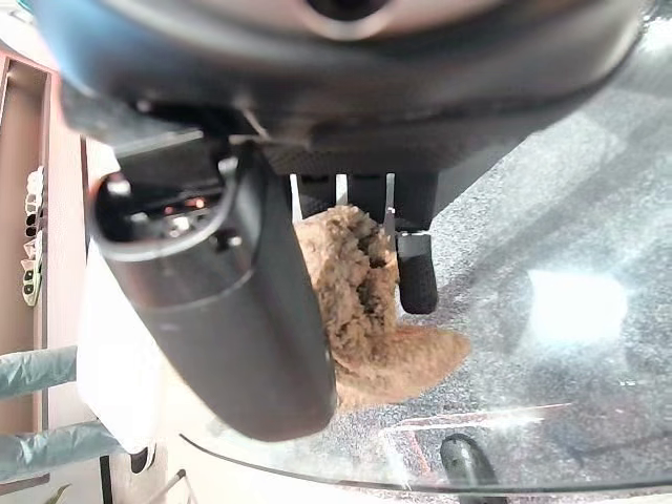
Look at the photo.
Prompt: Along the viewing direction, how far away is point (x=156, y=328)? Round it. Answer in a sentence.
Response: The distance between the lens and point (x=156, y=328) is 6 centimeters.

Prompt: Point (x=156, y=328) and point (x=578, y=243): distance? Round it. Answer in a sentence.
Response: The straight-line distance between point (x=156, y=328) and point (x=578, y=243) is 55 centimeters.

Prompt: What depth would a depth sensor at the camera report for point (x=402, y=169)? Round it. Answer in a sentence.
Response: Looking through the camera, point (x=402, y=169) is about 8 centimeters away.

